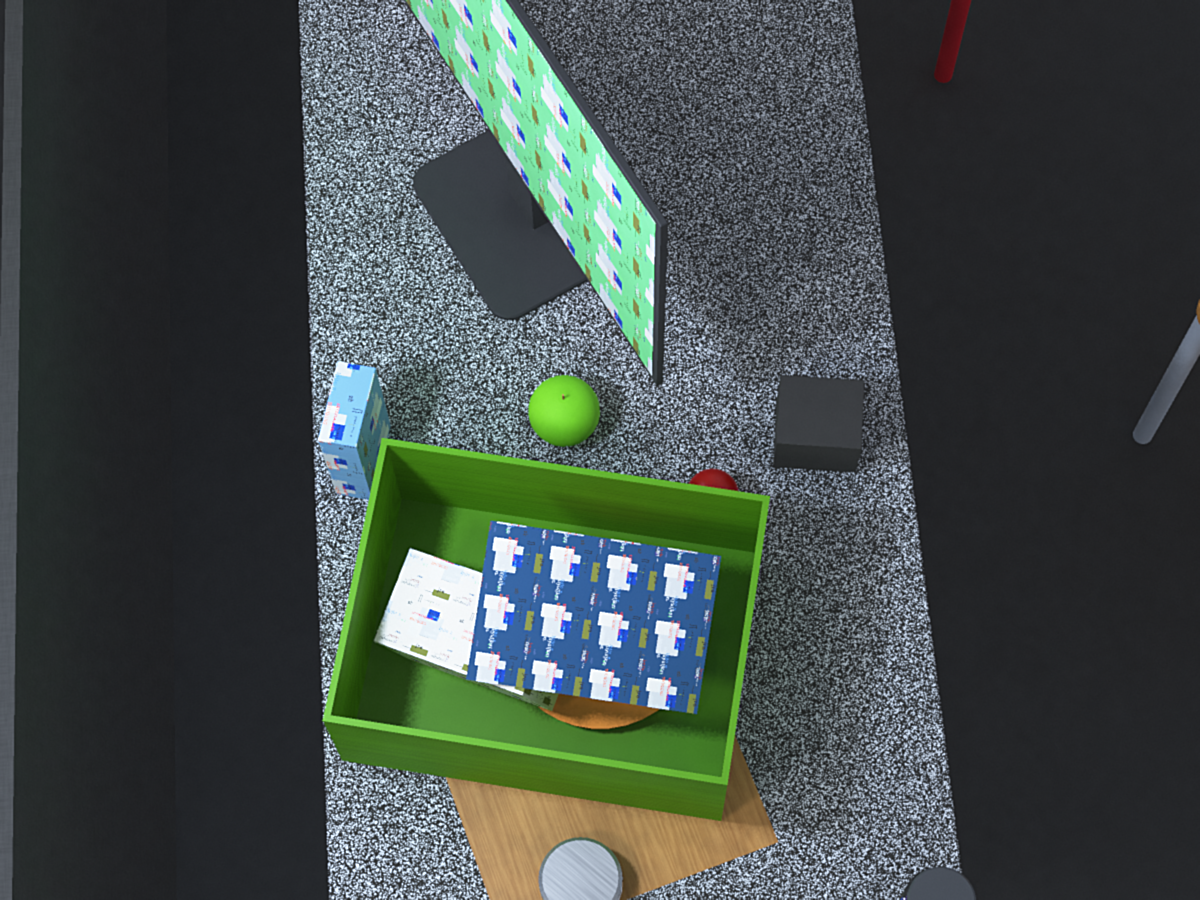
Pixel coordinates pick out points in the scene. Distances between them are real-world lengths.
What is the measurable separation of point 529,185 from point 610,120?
248mm

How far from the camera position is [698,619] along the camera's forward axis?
2418 mm

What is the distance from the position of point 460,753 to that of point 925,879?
0.475 m

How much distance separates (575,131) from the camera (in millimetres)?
2263

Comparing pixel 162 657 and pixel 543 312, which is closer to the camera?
pixel 543 312

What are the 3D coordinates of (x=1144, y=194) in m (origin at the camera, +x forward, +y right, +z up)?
(3.660, 0.825, 0.387)

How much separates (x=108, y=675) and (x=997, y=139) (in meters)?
1.608

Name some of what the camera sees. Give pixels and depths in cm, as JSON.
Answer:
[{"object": "box", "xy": [818, 423], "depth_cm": 256.9}]

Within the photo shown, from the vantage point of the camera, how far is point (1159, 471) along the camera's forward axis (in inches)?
137.93

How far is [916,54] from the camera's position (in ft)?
12.299

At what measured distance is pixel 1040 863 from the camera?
3306 millimetres

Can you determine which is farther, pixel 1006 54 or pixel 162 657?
pixel 1006 54

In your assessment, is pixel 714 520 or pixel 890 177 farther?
pixel 890 177

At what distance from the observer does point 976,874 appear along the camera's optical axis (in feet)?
10.832

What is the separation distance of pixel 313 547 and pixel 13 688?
3.444 ft

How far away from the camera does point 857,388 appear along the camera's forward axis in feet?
8.473

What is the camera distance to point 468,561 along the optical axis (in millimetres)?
2595

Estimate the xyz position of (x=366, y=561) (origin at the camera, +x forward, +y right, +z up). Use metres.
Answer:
(2.446, -0.236, -0.113)
